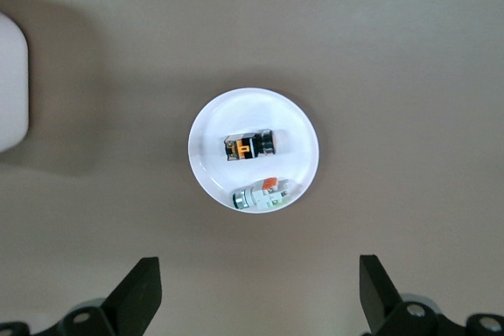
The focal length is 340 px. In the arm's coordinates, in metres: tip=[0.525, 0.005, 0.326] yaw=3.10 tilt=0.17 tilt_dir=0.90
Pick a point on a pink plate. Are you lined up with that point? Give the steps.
Pink plate: at (211, 173)
Spot straight below the gripper: (295, 123)
Offset right in the picture: about -0.123 m
Offset up in the picture: about -0.076 m
Picture right, in the arm's axes = (cos(yaw), sin(yaw)) = (cos(3.10), sin(3.10)) = (-0.999, 0.042)
Picture up, in the arm's axes = (-sin(yaw), cos(yaw)) = (-0.042, -0.999)
Move = offset right * picture right + offset up * picture up = -0.123 * (-0.999, 0.042) + (-0.076) * (-0.042, -0.999) = (0.126, 0.071) m
Target = tip + move = (0.525, 0.005) + (0.126, 0.071) = (0.651, 0.076) m
Length of the move = sqrt(0.126^2 + 0.071^2) = 0.145 m
Lined up (within 0.02 m)? 0.145 >= 0.02, so no
